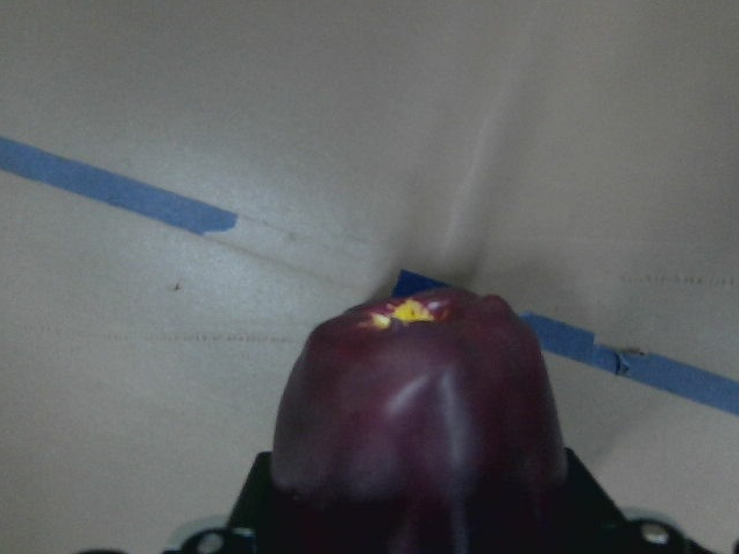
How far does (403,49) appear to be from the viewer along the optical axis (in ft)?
0.46

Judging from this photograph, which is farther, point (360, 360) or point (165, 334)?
point (165, 334)

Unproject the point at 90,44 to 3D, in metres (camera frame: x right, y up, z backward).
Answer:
(-0.078, 0.065, -0.151)

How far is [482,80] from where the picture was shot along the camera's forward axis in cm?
13.9

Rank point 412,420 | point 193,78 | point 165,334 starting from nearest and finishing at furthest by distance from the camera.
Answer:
point 412,420, point 193,78, point 165,334

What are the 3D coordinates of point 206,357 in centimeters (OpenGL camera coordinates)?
(-5.3, -2.6, -17.6)

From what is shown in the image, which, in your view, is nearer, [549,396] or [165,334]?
[549,396]

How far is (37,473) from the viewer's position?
20.2 cm

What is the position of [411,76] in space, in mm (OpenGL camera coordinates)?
(11, 52, -141)

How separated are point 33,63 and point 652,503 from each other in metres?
0.23

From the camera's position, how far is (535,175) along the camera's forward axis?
14.4cm

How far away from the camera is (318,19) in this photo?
0.461ft

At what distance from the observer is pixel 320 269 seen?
0.16m

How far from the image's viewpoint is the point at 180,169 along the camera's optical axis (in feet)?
0.52

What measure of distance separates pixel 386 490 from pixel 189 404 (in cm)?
8.5

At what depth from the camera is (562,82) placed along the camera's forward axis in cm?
13.7

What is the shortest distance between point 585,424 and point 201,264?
0.13 m

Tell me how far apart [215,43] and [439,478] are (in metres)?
0.13

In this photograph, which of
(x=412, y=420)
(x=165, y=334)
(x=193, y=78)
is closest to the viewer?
(x=412, y=420)

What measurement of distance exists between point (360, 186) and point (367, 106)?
22mm

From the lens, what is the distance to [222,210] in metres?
0.16

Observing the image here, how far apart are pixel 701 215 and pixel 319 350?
10.7cm
